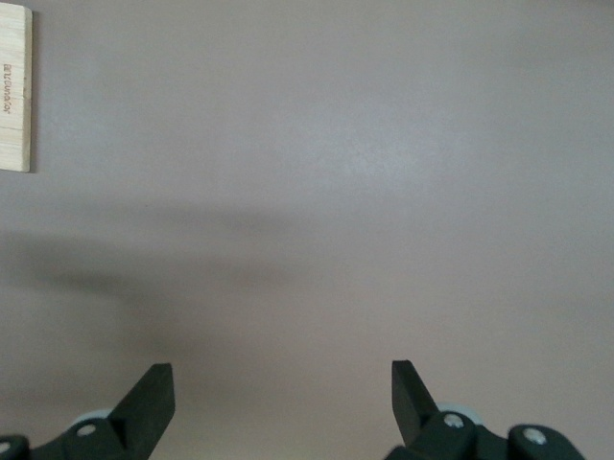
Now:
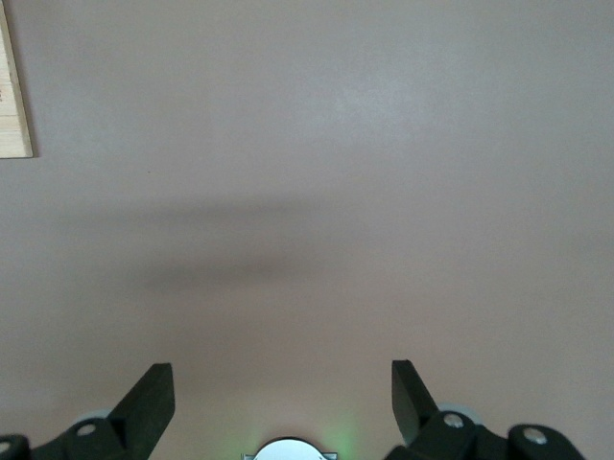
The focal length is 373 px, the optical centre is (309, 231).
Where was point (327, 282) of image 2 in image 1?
[310, 340]
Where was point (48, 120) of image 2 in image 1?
[53, 138]
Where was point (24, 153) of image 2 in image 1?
[21, 168]
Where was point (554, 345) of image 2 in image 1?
hidden
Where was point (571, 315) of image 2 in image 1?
[546, 406]
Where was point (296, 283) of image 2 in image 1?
[278, 337]
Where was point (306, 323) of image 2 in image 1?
[282, 379]
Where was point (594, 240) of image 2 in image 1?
[575, 334]
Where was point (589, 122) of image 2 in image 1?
[581, 221]
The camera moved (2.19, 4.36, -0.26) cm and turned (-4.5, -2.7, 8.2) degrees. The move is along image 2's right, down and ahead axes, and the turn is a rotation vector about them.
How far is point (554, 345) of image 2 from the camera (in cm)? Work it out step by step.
Same point in image 1: hidden, so can't triangulate
Estimated depth ≈ 65.7 cm
